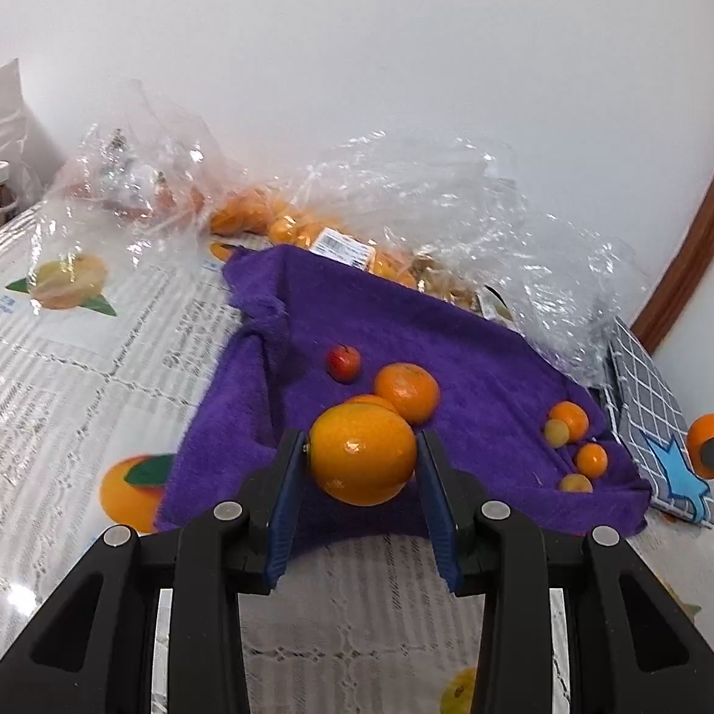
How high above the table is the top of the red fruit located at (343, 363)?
Its top is 1.0 inches up.
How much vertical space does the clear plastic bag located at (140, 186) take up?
I'd say 4.6 inches.
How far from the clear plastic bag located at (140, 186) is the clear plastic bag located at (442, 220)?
About 12.7 inches.
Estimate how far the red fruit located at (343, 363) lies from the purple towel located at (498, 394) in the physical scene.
6.2 inches
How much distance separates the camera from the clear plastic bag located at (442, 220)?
Its depth is about 16.4 inches.
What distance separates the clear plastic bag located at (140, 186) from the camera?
The camera is 9.5 inches from the clear plastic bag located at (140, 186).
